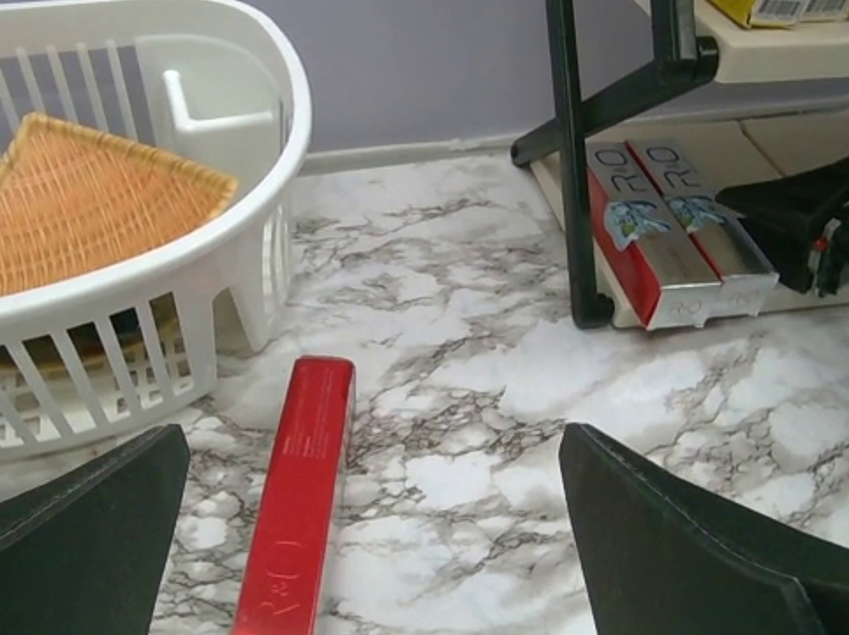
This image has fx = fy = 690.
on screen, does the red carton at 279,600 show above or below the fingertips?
Below.
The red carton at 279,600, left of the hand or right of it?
Left.
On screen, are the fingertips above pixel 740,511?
Yes.
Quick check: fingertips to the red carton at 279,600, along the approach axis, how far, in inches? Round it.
2 in.
